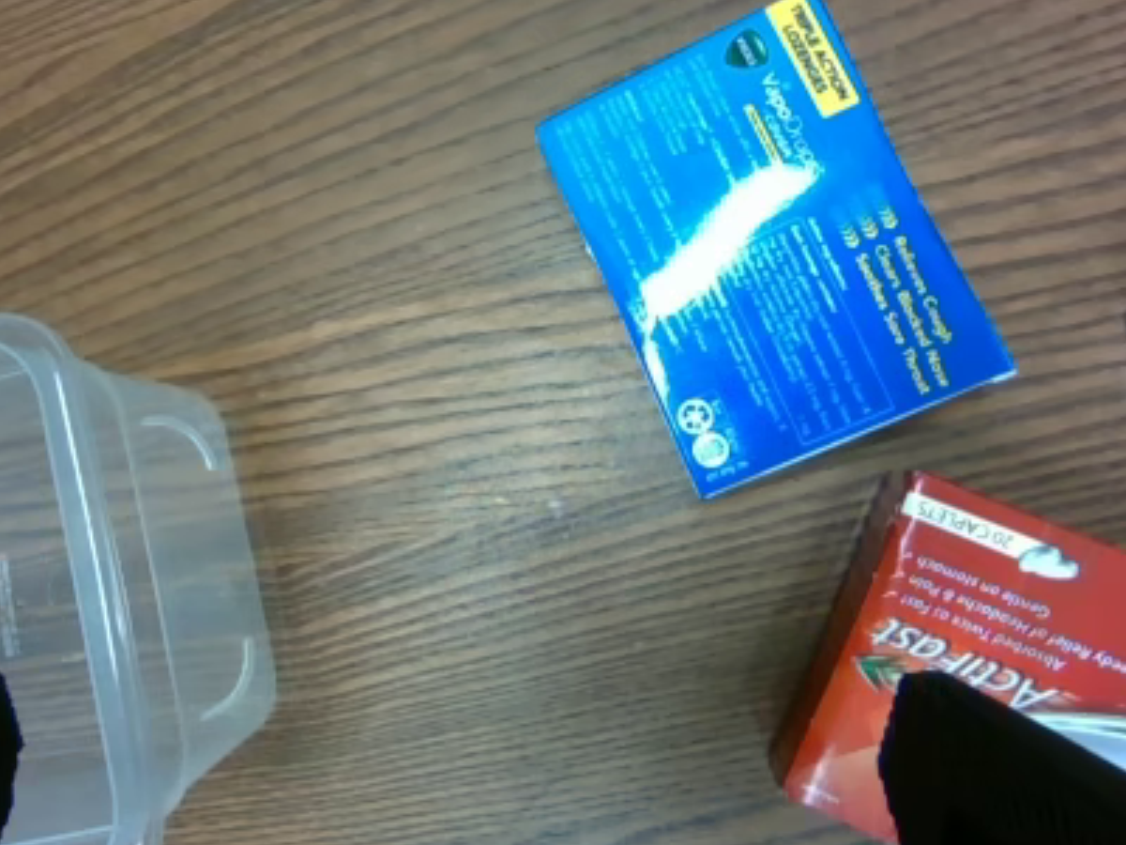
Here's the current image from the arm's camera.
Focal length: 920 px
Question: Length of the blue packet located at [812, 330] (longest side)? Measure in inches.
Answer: Estimated 4.4 inches.

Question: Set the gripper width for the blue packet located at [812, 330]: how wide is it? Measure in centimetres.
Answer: 7.7 centimetres

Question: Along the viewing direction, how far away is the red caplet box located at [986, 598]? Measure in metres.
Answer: It's about 0.215 metres away.

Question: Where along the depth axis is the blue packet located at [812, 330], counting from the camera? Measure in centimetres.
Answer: It's 23.1 centimetres away.

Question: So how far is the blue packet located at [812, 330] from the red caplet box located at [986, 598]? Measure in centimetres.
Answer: Close to 7.5 centimetres.

